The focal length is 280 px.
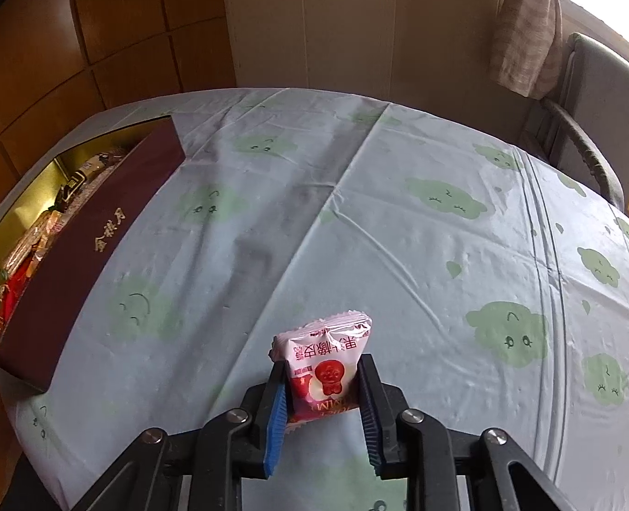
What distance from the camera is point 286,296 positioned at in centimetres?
15.8

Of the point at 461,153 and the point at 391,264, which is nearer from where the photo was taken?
the point at 391,264

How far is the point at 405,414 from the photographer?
72 millimetres

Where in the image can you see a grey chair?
[606,117]

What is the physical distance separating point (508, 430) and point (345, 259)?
0.140m

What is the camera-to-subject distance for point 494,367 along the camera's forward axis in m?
0.126

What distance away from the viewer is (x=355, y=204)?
0.205m

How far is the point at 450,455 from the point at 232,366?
111mm

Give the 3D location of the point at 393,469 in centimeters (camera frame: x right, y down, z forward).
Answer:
(2.1, 5.7, 5.8)

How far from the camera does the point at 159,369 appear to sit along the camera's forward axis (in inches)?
5.19

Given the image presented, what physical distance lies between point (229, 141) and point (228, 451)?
290mm

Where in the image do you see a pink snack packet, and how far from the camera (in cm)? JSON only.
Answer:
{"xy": [325, 347], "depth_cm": 10.3}

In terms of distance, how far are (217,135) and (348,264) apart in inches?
9.10

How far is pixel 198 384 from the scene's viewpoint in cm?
12.6

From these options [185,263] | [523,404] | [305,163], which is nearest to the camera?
[523,404]

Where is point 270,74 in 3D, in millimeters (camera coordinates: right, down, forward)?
(-224, -921, 1212)

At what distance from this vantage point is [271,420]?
0.073m

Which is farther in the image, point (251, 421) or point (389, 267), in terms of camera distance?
point (389, 267)

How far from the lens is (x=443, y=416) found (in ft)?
0.368

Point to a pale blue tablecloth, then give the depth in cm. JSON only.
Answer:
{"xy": [422, 241], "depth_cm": 18.3}

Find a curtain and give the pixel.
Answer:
[526, 34]
